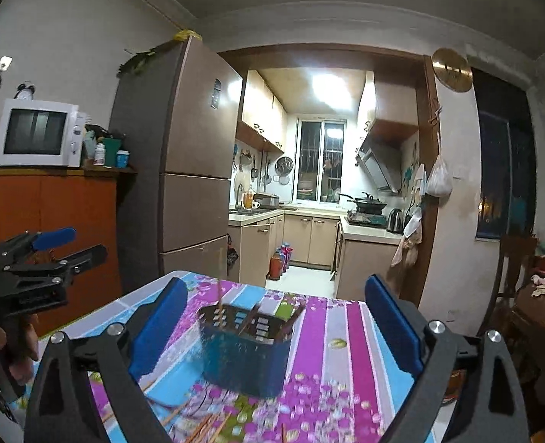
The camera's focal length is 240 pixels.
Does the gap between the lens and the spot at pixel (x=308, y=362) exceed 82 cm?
No.
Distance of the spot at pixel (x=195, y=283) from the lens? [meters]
Roughly 0.750 m.
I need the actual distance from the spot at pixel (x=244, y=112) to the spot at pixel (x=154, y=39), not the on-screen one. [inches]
Roughly 42.4 in.
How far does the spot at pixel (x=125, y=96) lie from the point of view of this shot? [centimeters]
Roughly 101.4 cm.
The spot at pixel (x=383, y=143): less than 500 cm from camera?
Yes.
